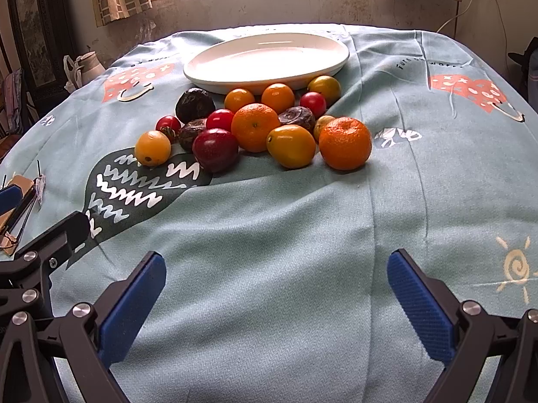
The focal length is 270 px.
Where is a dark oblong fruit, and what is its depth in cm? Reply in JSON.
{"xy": [301, 116], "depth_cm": 26.0}
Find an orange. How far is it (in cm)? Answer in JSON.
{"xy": [345, 137], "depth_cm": 21.2}
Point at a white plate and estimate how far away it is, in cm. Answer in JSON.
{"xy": [251, 63], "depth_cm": 42.2}
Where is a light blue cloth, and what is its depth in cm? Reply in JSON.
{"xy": [277, 340], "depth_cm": 12.5}
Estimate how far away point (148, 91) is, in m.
0.386
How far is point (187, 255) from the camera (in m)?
0.170
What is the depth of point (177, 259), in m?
0.169
